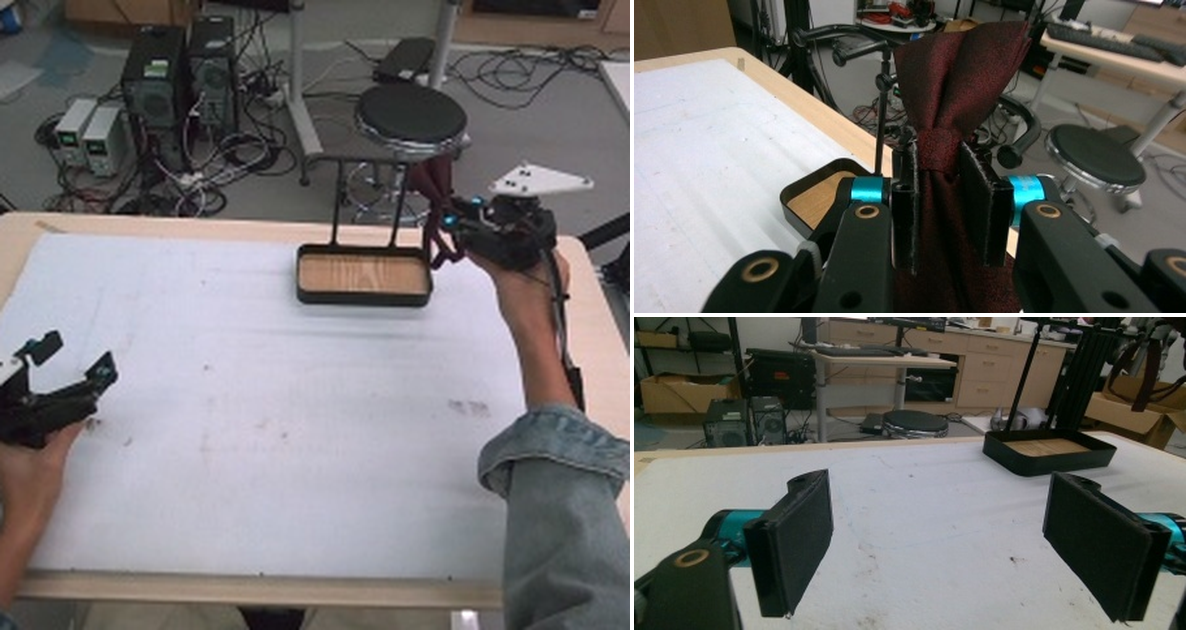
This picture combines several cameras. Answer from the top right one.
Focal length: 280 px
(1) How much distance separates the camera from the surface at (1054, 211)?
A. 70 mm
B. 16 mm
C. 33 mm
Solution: A
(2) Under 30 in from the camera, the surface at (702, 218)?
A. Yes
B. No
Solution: A
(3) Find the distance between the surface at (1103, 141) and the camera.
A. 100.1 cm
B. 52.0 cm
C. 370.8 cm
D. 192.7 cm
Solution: A
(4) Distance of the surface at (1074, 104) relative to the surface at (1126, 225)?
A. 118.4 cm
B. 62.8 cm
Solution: A
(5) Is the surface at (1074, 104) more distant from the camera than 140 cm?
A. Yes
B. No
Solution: A
